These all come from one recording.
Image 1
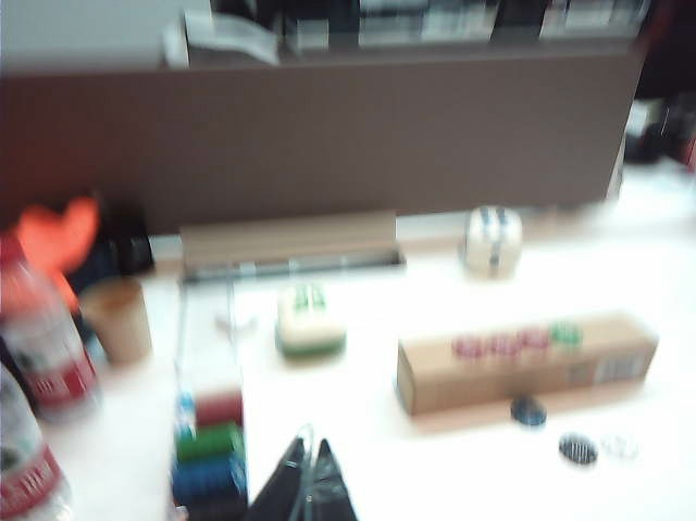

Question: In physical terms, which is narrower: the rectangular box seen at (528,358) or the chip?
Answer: The chip.

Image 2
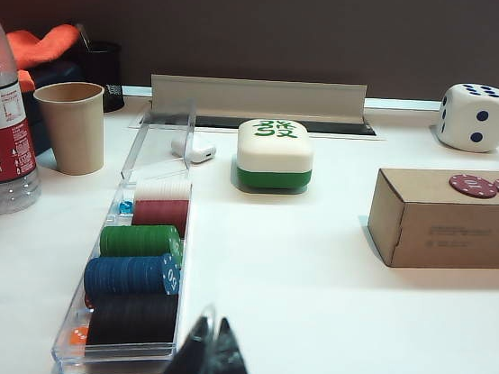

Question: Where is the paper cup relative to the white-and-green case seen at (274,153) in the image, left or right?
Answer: Left.

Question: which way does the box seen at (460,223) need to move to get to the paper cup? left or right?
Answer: Left.

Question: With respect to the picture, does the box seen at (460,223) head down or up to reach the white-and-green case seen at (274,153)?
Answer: Up.

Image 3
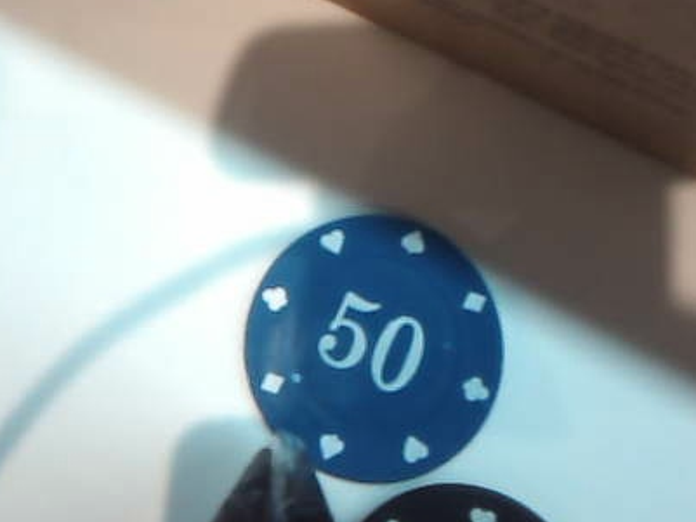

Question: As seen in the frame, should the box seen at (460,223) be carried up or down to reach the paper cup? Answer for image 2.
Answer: Up.

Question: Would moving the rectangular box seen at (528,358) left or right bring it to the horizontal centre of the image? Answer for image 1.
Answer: Left.

